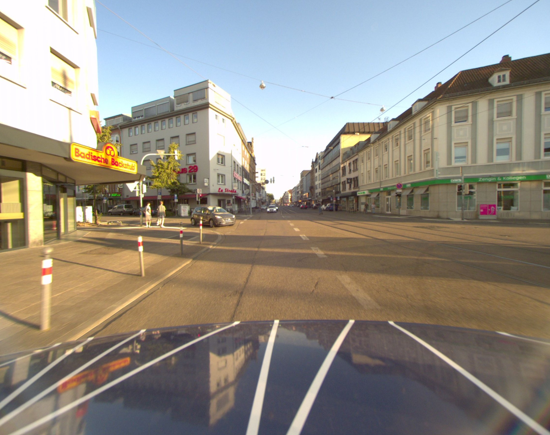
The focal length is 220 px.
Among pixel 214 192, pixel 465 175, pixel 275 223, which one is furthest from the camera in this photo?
pixel 214 192

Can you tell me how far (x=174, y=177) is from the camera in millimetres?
31204

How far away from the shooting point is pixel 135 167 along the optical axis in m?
9.20

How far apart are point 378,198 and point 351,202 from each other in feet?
39.7

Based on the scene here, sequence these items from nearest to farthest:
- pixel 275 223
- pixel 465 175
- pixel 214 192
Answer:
pixel 275 223 → pixel 465 175 → pixel 214 192

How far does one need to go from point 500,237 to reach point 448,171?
44.7 feet

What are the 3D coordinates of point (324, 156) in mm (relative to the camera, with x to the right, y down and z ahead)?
(16085, -19719, 71097)

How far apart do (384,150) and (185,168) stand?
3002 cm

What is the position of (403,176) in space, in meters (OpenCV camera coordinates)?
(15.80, -5.07, 27.00)

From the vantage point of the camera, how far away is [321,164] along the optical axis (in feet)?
252

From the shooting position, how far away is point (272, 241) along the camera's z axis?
973cm

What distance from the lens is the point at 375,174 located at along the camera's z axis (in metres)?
34.8

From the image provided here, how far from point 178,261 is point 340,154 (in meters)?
52.7

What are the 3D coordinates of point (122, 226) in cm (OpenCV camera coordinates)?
(-1203, 68, 1769)

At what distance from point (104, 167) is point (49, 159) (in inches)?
70.3

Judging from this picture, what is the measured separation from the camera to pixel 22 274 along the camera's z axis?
203 inches

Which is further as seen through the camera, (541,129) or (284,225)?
(541,129)

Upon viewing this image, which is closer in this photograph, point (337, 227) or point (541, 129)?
point (337, 227)

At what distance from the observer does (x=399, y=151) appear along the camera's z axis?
2768 centimetres

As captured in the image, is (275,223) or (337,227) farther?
(275,223)

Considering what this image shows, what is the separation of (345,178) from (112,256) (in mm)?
48646

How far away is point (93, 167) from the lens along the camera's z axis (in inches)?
280

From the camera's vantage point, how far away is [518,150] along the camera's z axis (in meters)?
18.5
